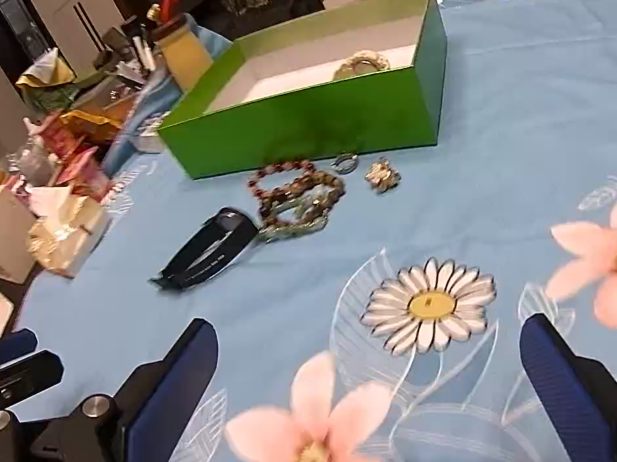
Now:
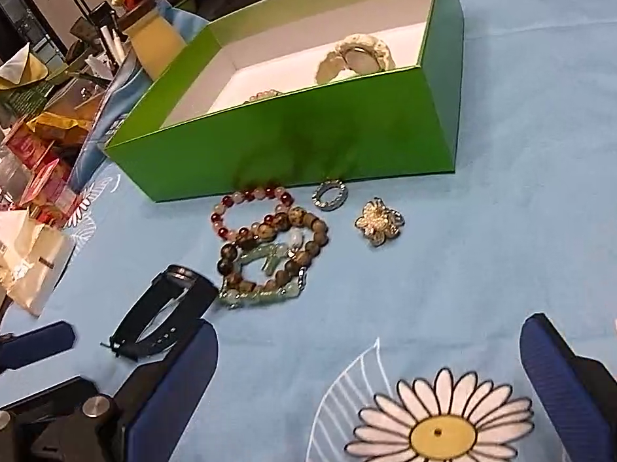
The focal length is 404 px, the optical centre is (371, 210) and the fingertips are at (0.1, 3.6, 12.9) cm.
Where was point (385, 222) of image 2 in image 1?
[387, 174]
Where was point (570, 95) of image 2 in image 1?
[526, 93]
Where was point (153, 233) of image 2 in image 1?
[192, 200]
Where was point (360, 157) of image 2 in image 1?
[367, 138]
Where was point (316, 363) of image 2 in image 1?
[337, 269]
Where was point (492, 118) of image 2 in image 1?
[467, 110]
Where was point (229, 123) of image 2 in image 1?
[261, 115]
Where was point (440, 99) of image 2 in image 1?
[427, 92]
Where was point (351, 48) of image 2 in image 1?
[359, 60]
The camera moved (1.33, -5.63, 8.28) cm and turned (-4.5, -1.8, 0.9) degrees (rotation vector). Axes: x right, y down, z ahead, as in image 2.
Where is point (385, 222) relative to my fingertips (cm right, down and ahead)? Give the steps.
In image 1: (387, 174)
Lens distortion: small
Corrected for the turn = (387, 174) rotated by (4.5, 1.8, -0.9) degrees = (399, 141)
Shift in y = 141 - 222 = -81 px
Pixels from centre = 141 - 210 = -69 px
Depth = (focal length * move down - pixels from centre * move ahead) / shift = (404 * (-5.63) - (-69) * 8.28) / (-81) = (-2274.52 - (-571.32)) / (-81) = -1703.2 / (-81) = 21.0 cm
Right of the camera = (x - centre x) * depth / focal length = (385 - 371) * 21.0 / 404 = 0.7 cm
Down from the camera = (y - centre y) * depth / focal length = (222 - 210) * 21.0 / 404 = 0.6 cm
Offset = (right, down, depth) - fingertips = (0.7, 0.6, 21.0) - (0.1, 3.6, 12.9) = (0.6, -3.0, 8.1) cm
Between the fingers? no
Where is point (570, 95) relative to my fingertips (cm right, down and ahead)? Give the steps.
In image 1: (526, 93)
Lens distortion: significant, but it mostly cancels in the depth
Corrected for the turn = (526, 93) rotated by (4.5, 1.8, -0.9) degrees = (543, 53)
Shift in y = 53 - 95 = -42 px
Pixels from centre = 53 - 210 = -157 px
Depth = (focal length * move down - pixels from centre * move ahead) / shift = (404 * (-5.63) - (-157) * 8.28) / (-42) = (-2274.52 - (-1299.96)) / (-42) = -974.56 / (-42) = 23.2 cm
Right of the camera: about 13.0 cm
Down from the camera: about -7.5 cm
Offset = (right, down, depth) - fingertips = (13.0, -7.5, 23.2) - (0.1, 3.6, 12.9) = (12.9, -11.1, 10.3) cm
Between the fingers? no
